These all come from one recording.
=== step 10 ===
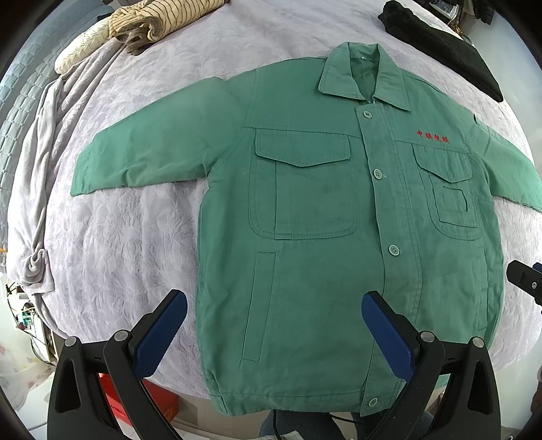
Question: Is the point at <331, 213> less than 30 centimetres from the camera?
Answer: Yes.

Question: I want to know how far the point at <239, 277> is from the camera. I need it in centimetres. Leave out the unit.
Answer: 22.2

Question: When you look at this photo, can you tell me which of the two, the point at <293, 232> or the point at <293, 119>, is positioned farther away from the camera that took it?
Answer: point at <293, 119>

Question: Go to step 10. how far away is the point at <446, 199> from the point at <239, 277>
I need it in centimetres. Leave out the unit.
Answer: 28.7

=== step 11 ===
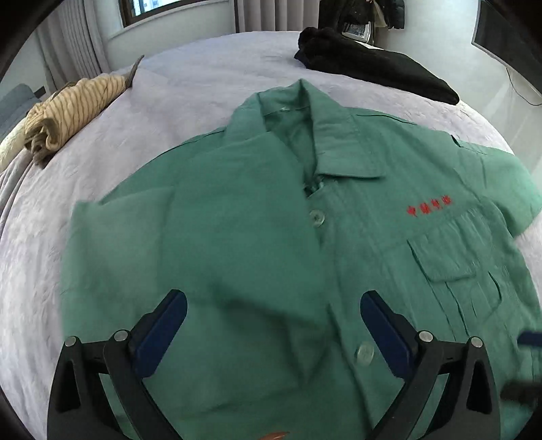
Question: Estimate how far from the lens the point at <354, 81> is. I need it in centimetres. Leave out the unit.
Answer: 31.1

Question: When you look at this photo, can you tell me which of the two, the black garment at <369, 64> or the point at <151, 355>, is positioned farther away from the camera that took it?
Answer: black garment at <369, 64>

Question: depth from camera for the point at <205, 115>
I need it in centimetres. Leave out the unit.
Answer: 27.4

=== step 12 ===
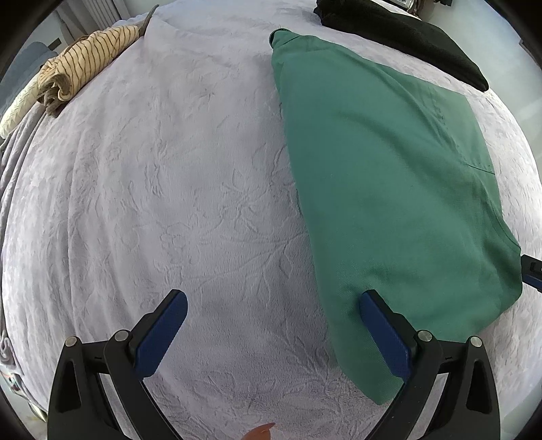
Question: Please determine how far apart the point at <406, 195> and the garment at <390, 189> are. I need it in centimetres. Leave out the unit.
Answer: 1.5

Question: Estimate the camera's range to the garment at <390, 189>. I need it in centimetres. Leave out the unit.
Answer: 11.9

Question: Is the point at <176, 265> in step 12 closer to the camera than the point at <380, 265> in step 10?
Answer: Yes.

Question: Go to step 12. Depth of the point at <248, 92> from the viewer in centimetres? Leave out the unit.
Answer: 19.0

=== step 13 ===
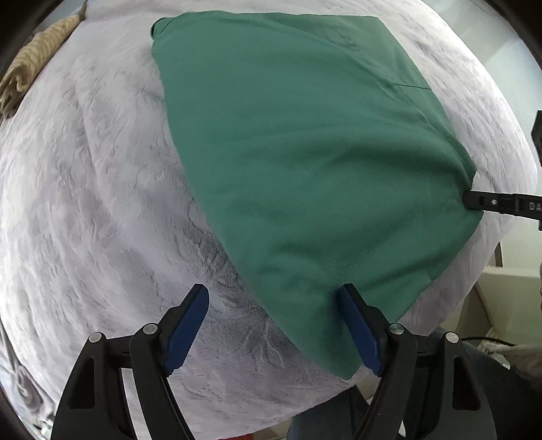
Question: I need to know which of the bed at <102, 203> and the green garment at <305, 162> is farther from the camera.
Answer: bed

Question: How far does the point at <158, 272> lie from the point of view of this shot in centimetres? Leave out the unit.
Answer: 14.1

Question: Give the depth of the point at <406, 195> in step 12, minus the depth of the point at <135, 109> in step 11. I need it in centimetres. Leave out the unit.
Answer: -18.5

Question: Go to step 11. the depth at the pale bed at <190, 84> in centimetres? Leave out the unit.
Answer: 31.1

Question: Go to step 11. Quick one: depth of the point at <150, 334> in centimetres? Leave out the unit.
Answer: 6.3

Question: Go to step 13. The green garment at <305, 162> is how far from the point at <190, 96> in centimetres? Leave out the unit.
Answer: 10.0

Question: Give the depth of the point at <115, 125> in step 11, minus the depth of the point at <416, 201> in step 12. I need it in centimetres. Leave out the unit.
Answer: 17.8

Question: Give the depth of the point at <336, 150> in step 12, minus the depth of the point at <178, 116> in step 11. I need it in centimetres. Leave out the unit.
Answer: -15.6

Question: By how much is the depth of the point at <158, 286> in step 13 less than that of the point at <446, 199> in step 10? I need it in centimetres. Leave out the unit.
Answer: 6.5

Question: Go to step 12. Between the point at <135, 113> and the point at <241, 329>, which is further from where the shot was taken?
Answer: point at <135, 113>

